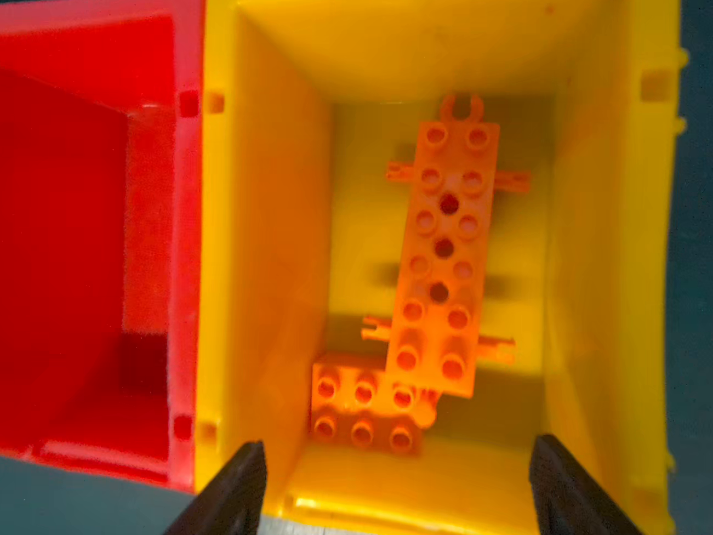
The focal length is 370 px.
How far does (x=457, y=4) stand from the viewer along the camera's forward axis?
0.310ft

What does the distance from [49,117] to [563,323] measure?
23.1 cm

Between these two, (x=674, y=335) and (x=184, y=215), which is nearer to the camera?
(x=184, y=215)

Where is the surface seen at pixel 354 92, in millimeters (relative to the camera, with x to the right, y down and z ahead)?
(0, -70, 156)

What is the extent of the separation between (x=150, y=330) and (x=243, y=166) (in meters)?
0.138

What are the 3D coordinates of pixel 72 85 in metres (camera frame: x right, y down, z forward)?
(-0.128, -0.077, 0.175)

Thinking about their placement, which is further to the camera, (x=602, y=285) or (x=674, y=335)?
(x=674, y=335)

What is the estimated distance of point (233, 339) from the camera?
11.3cm

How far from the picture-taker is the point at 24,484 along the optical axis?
0.247 metres

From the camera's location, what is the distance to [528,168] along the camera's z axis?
148 mm

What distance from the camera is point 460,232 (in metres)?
0.130

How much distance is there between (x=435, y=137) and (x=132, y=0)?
106 millimetres

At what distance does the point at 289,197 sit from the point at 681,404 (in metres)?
0.174

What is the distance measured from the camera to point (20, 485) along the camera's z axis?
24.8cm

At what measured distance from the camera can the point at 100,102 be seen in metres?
0.192

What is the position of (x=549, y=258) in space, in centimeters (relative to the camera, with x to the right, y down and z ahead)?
(7.9, -0.4, 14.4)

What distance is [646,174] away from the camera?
78 millimetres

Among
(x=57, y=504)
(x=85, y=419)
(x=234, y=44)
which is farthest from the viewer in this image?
(x=57, y=504)

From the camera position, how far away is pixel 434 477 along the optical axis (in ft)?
0.472

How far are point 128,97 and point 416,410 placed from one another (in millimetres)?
190

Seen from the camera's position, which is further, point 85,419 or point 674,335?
point 85,419

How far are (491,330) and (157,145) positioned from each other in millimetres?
190

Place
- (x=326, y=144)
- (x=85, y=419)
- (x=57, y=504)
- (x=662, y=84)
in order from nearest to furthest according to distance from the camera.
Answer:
1. (x=662, y=84)
2. (x=326, y=144)
3. (x=85, y=419)
4. (x=57, y=504)
